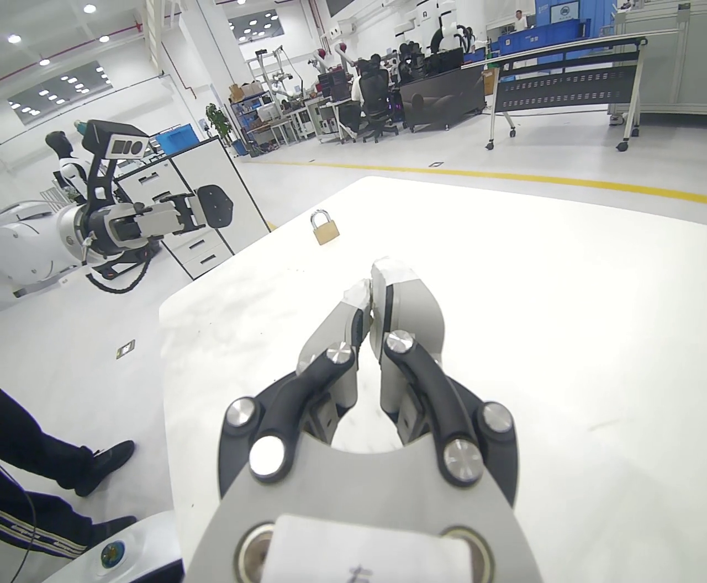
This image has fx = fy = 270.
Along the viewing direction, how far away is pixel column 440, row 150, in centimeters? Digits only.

295.0

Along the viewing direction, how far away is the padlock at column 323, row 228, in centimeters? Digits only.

50.9

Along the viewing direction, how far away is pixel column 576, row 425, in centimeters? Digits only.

17.1

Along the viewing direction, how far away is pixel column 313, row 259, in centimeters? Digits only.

46.7

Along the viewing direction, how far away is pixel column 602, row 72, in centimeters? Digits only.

174.4

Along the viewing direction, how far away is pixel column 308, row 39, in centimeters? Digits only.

555.5

